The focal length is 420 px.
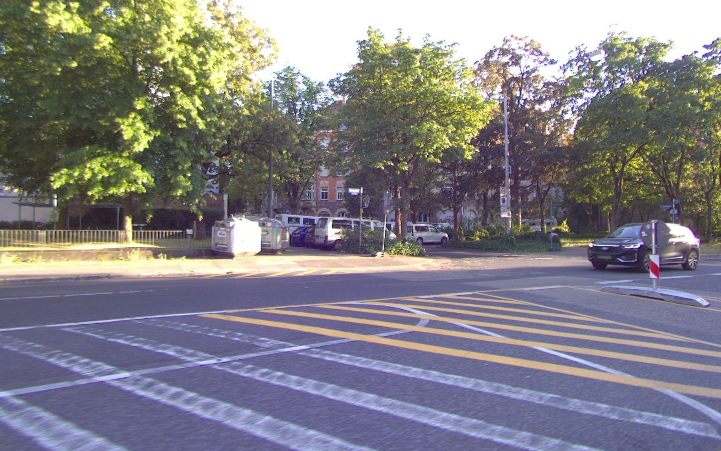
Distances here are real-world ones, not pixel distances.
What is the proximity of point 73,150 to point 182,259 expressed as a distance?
5826 millimetres

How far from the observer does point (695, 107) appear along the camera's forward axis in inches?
1094

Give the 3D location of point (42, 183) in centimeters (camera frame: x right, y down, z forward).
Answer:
(-1268, -160, 1639)

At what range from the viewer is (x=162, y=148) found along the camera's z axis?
17.4m

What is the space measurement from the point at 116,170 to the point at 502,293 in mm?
14714

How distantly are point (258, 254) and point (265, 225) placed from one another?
158 cm

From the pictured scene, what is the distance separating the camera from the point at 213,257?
1679cm

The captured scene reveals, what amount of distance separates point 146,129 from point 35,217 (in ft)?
99.5

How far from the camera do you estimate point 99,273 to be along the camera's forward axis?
12.3 metres

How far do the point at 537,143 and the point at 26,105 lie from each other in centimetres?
2827

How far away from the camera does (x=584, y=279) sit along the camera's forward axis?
11.6 metres

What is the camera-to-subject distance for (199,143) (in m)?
18.6

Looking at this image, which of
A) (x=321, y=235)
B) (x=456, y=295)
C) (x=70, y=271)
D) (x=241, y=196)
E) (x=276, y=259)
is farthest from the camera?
(x=241, y=196)

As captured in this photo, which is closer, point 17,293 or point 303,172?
point 17,293

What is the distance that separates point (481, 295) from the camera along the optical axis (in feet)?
28.3

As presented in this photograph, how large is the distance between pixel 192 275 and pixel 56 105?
9605mm

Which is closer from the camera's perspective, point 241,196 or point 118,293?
point 118,293

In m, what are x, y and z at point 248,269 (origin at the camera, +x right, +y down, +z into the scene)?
(-3.88, 1.46, 14.54)

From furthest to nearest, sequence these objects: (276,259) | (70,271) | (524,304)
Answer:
(276,259), (70,271), (524,304)

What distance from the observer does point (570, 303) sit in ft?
25.7

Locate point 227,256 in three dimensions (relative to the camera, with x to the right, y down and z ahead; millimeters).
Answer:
(-5500, 1230, 17331)

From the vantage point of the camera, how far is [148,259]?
15757 mm

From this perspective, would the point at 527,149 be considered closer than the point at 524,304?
No
